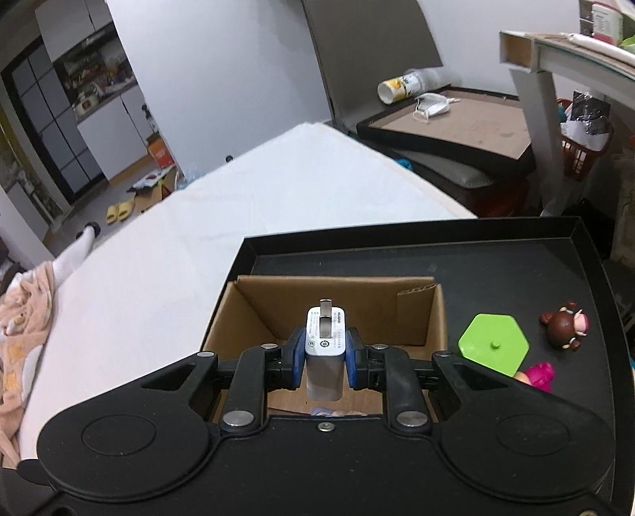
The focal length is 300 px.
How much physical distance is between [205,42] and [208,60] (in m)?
0.100

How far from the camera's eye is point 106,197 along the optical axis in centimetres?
199.3

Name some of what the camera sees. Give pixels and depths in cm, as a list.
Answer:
- pink toy [538, 375]: 17.7 cm
- green hexagon [493, 343]: 18.4 cm
- box [421, 318]: 20.6 cm
- white plug charger [324, 349]: 11.7 cm
- brown figurine [564, 326]: 19.3 cm
- tray [556, 262]: 25.5 cm

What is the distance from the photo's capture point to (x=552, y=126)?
0.865 feet

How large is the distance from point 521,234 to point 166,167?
171.6 cm

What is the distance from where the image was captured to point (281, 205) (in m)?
0.447

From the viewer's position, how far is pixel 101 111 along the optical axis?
167.9 cm

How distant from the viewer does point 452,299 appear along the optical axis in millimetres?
269

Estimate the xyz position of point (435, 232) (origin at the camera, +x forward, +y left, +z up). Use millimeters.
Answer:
(303, -116, 32)

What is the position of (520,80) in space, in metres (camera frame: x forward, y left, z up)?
(0.224, -0.209, 0.197)

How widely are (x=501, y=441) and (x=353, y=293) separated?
15.9 cm

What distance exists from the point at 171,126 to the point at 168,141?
3.10 inches

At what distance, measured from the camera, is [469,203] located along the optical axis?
1.422 ft

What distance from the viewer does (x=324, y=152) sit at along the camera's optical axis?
525 millimetres

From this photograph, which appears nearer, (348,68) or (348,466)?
(348,466)

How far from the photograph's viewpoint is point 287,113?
4.828 feet

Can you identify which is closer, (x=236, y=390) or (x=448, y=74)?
(x=236, y=390)

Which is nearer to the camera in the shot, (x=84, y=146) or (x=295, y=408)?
(x=295, y=408)
